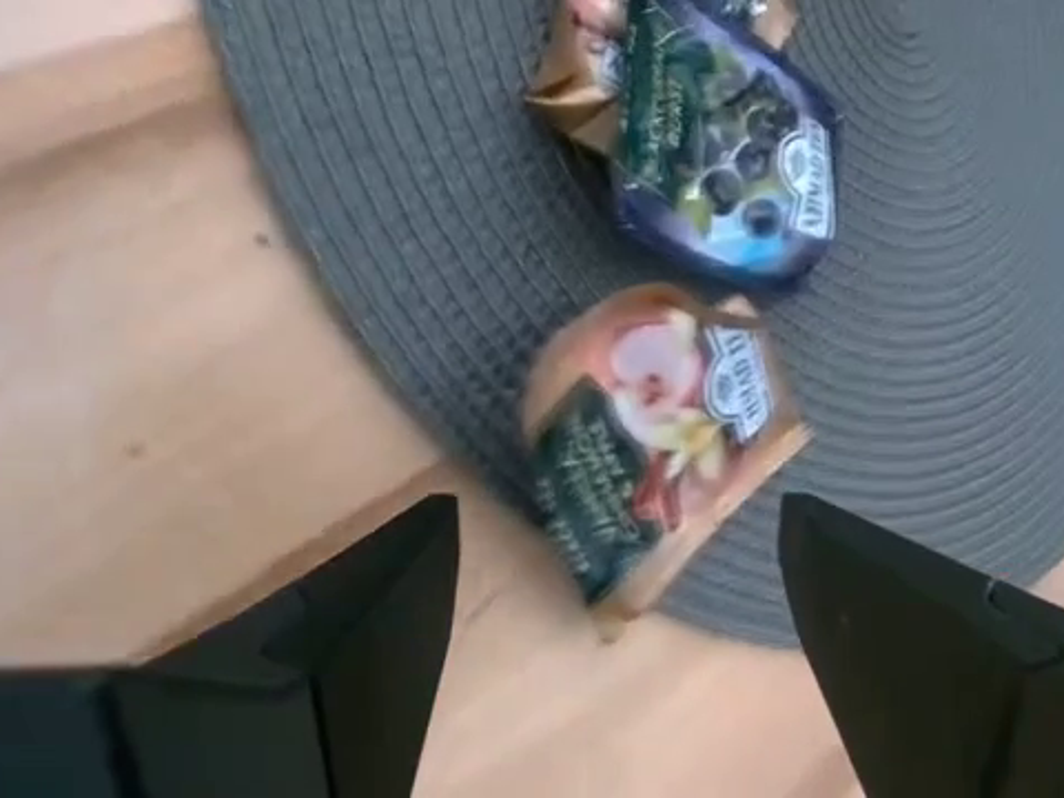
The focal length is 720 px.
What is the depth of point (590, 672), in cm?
16.0
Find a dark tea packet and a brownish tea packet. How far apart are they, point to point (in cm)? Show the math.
Dark tea packet: pixel (721, 176), depth ≈ 16.4 cm
Brownish tea packet: pixel (663, 422), depth ≈ 14.6 cm
Difference in the image plane ≈ 5.8 cm
Depth difference = 16.4 - 14.6 = 1.8 cm
Total distance = √(difference in the image plane² + depth difference²) = √(5.8² + 1.8²) = 6.1 cm
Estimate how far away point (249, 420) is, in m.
0.13
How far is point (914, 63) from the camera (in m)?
0.21
